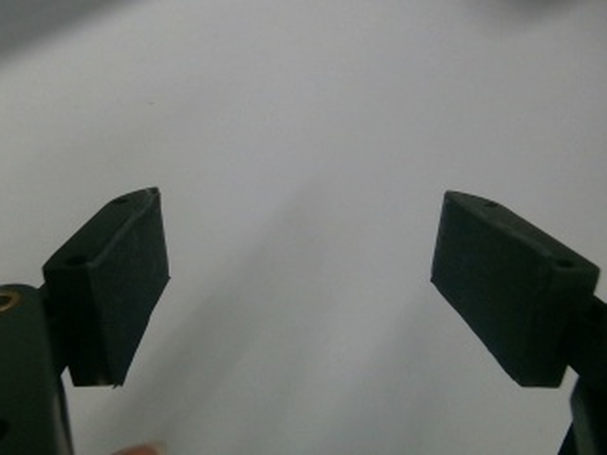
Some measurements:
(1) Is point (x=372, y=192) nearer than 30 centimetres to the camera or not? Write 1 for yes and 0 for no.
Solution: 1
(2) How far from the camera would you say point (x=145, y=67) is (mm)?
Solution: Looks like 184 millimetres.
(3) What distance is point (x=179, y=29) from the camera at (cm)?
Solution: 20.0 centimetres or so.
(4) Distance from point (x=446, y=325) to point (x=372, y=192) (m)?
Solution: The distance is about 0.062 metres.
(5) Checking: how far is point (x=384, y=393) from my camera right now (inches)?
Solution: Roughly 5.7 inches.
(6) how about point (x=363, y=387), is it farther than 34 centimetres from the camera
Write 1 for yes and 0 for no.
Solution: 0
